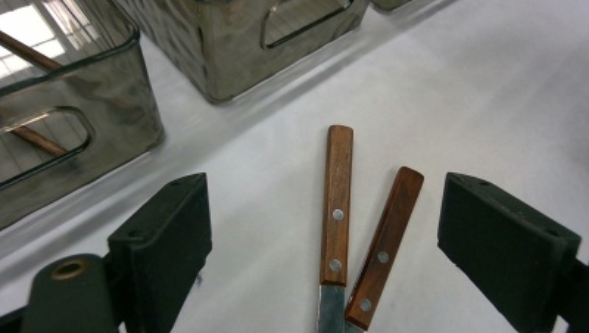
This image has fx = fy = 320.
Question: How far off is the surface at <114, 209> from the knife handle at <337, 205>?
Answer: 11.9 centimetres.

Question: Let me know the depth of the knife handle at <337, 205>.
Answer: 17.9 centimetres.

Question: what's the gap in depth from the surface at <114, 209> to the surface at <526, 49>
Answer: 12.3 centimetres.

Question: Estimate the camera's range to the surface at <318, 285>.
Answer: 16.7 centimetres.

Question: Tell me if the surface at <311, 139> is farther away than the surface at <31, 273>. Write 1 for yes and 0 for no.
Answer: 1

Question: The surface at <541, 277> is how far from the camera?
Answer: 6.5 centimetres.

